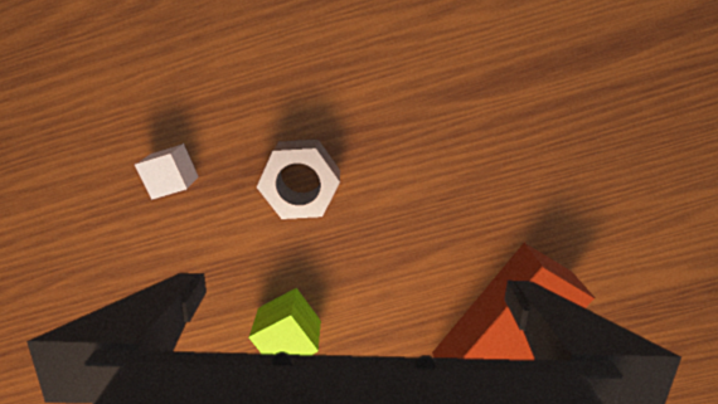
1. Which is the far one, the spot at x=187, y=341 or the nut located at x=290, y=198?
the spot at x=187, y=341
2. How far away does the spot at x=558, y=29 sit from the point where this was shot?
23.9 cm
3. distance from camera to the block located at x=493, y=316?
27.2 cm
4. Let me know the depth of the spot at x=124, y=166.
26.2 cm
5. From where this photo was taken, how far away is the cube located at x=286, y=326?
26.8 cm
